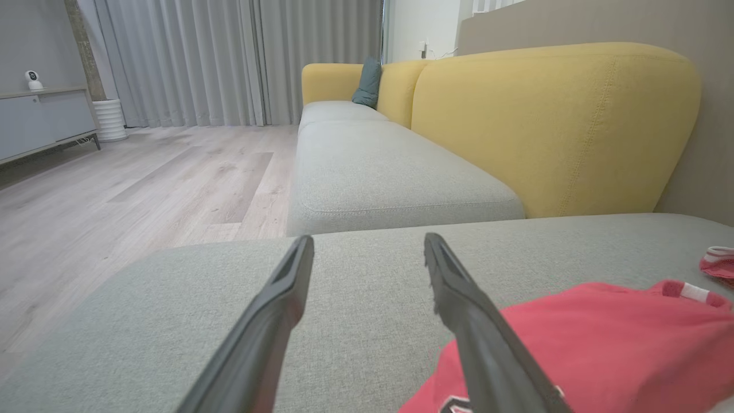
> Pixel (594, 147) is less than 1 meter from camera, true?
Yes
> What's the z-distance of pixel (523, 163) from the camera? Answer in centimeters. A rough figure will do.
Approx. 72 centimeters
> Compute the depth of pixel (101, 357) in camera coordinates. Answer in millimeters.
Approx. 234 millimeters
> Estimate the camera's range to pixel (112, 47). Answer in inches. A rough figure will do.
Approx. 113 inches
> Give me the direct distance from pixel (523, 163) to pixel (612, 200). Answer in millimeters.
Approx. 209 millimeters
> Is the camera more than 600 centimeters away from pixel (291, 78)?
No
